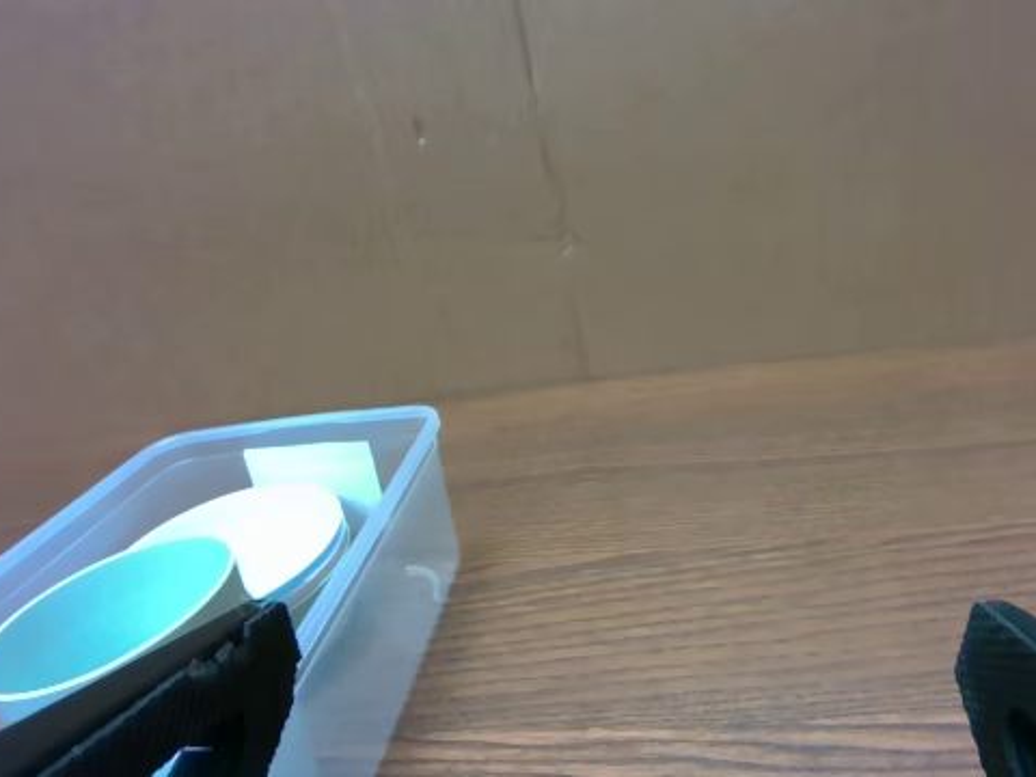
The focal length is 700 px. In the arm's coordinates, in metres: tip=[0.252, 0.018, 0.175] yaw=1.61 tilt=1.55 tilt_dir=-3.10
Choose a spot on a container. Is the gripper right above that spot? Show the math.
Container: at (361, 452)
Spot straight below the gripper: below the picture
Error right in the picture ≈ -0.174 m
Error up in the picture ≈ 0.287 m
Picture right, in the arm's axes = (cos(yaw), sin(yaw)) = (cos(1.61), sin(1.61)) = (-0.039, 0.999)
Picture up, in the arm's axes = (-sin(yaw), cos(yaw)) = (-0.999, -0.039)
Move = error right * picture right + error up * picture up = -0.174 * (-0.039, 0.999) + 0.287 * (-0.999, -0.039) = (-0.280, -0.185) m
New position = tip + move = (0.252, 0.018) + (-0.280, -0.185) = (-0.028, -0.167) m
Distance to move = sqrt((-0.280)^2 + (-0.185)^2) = 0.336 m
Lined up (within 0.02 m)? 0.336 >= 0.02, so no
